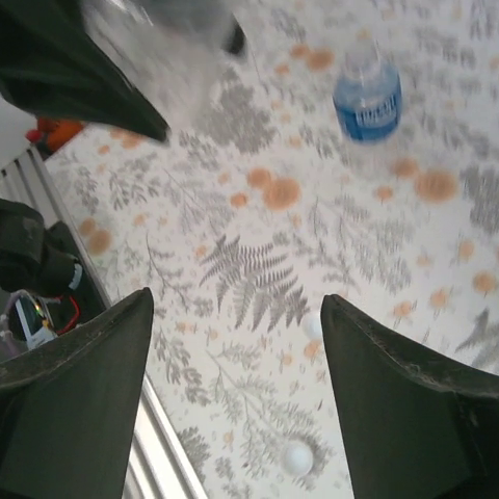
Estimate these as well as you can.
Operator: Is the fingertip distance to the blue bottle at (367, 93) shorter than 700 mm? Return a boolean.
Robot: True
